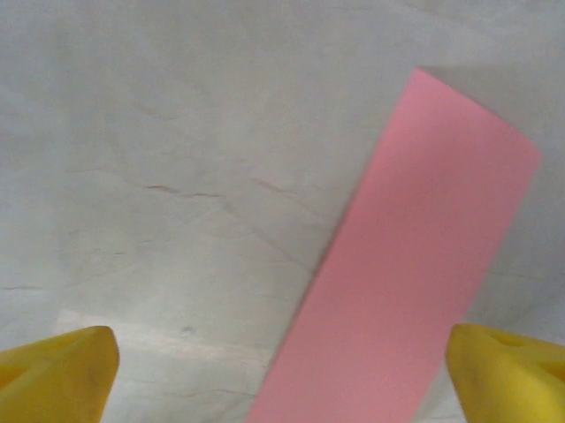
### Q: distance between the paper located at 424,283 and point 72,96?
About 188 millimetres.

### Estimate the camera's range to the paper located at 424,283.
About 194 millimetres.

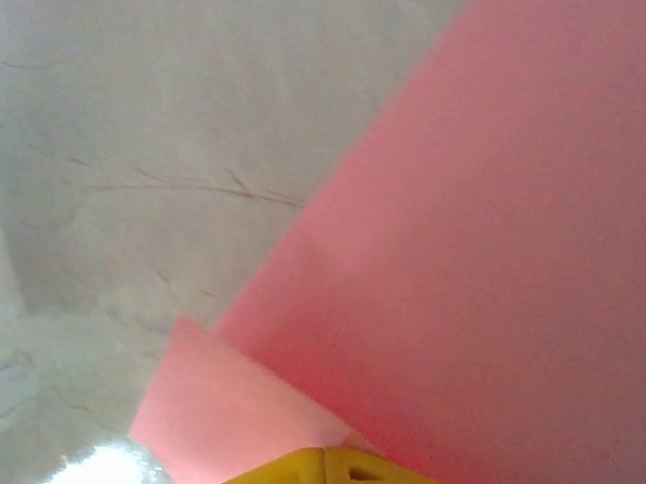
### Q: distance between the paper located at 542,220 and point 143,323?
About 108 millimetres.

### Estimate the camera's range to the paper located at 542,220.
About 73 millimetres.

